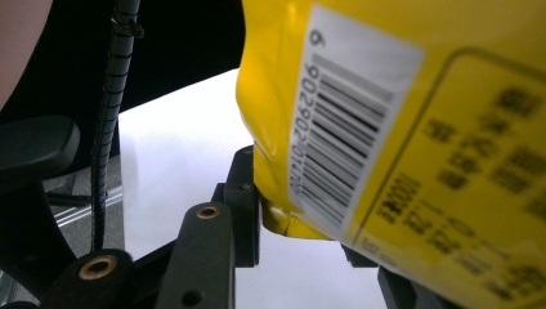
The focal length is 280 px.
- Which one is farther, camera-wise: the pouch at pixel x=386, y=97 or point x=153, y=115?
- point x=153, y=115
